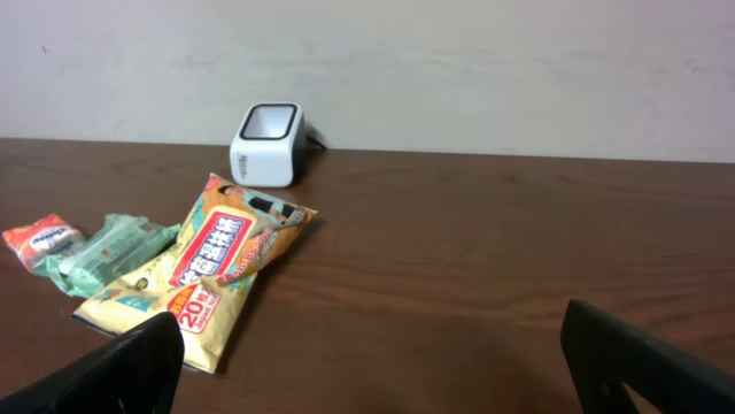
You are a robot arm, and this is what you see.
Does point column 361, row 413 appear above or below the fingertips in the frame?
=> below
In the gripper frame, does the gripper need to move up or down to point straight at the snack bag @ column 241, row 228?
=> down
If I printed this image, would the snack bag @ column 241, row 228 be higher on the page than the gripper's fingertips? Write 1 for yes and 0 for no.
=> 1
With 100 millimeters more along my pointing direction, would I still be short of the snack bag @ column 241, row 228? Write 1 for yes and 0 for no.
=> 1
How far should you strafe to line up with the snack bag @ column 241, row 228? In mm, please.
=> left by 114 millimeters
